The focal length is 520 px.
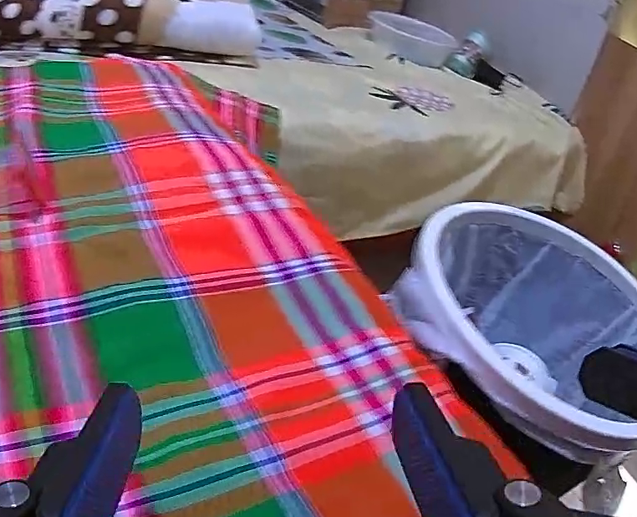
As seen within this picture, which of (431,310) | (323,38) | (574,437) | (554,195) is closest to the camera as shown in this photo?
(574,437)

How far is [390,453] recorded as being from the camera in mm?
204

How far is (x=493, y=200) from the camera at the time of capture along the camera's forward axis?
37.12 inches

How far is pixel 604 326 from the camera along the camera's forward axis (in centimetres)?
41.6

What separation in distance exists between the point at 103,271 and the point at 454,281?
12.05 inches

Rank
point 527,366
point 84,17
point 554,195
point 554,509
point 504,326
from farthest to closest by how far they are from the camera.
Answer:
point 554,195, point 84,17, point 504,326, point 527,366, point 554,509

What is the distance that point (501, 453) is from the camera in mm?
222

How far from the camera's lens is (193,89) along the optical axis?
452 millimetres

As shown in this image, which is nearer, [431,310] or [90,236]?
[90,236]

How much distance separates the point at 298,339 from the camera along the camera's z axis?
243mm

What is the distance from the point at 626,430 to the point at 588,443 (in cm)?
2.7

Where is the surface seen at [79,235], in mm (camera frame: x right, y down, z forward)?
(-125, -12, 250)

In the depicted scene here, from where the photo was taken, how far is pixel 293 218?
313 millimetres

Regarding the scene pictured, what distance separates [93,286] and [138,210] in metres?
0.065

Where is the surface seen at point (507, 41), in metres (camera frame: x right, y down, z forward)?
(0.489, -0.548, 1.171)

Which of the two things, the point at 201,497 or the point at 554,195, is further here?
the point at 554,195

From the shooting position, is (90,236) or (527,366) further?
(527,366)

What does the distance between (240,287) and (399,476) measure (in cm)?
12.1

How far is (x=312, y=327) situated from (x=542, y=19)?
1.161 m

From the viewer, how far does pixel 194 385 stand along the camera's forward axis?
20.4cm

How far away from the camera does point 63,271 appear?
22.8 cm

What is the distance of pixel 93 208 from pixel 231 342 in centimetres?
11.6

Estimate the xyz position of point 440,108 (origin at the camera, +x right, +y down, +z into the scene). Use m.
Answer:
(0.223, -0.269, 0.885)
